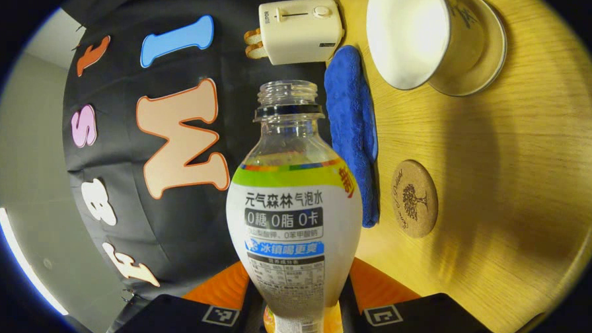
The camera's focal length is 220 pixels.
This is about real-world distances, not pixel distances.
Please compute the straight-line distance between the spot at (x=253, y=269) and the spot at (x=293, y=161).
Approximately 5.5 cm.
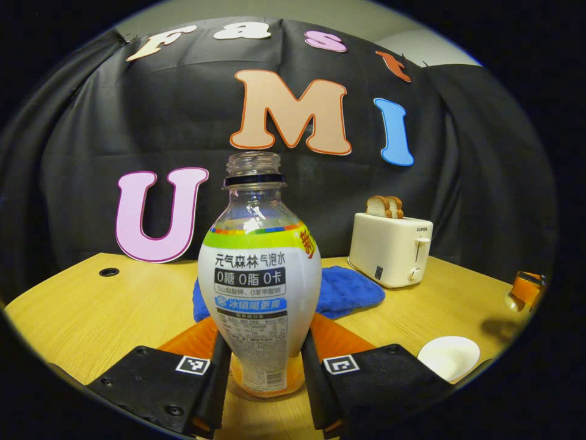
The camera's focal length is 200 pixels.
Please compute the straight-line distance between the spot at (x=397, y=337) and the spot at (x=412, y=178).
Approximately 60.1 cm.
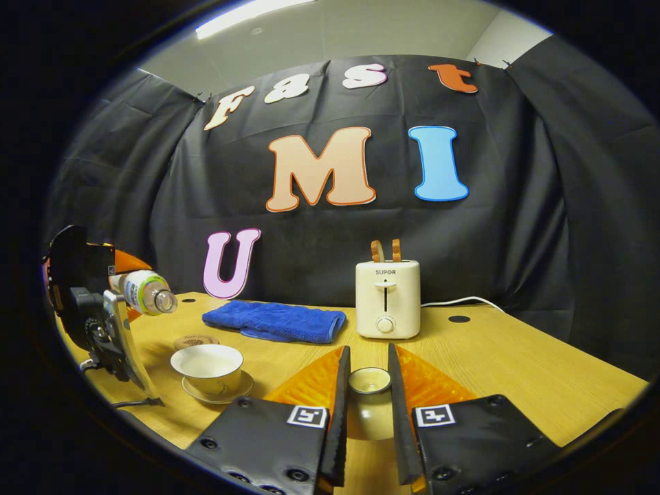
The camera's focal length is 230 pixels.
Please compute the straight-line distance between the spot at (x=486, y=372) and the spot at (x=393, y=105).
Approximately 91.1 cm.
